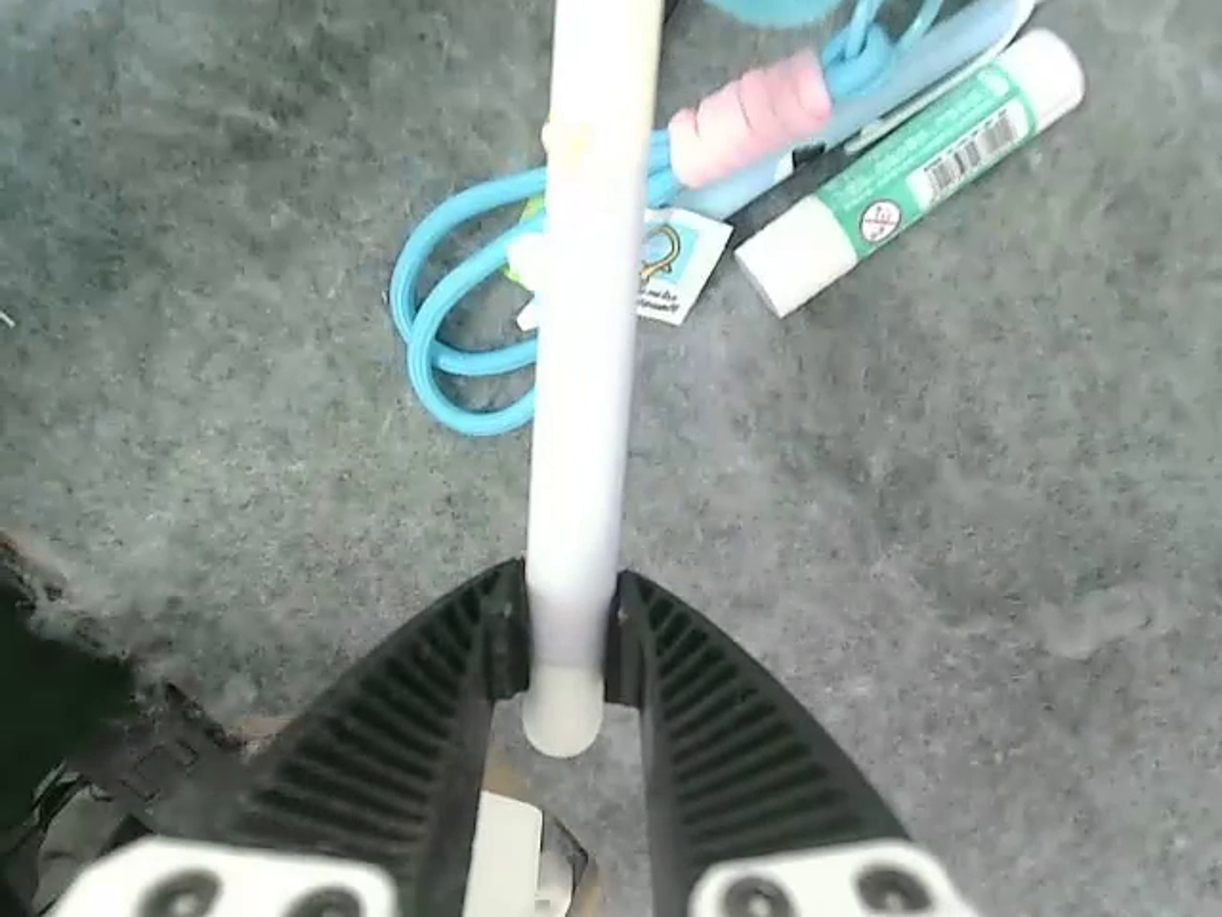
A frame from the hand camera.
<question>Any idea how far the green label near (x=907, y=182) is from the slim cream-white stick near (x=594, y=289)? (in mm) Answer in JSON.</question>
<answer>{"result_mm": 109}</answer>
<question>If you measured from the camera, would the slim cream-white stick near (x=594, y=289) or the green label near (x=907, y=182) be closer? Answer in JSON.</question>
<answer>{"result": "slim cream-white stick"}</answer>
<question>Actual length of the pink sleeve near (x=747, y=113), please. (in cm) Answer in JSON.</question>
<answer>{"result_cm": 3.1}</answer>
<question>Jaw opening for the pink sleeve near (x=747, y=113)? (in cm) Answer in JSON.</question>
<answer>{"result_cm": 1.5}</answer>
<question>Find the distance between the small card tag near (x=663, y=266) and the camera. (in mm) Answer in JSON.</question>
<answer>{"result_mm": 203}</answer>
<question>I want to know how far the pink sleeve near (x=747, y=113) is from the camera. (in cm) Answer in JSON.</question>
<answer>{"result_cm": 16.1}</answer>
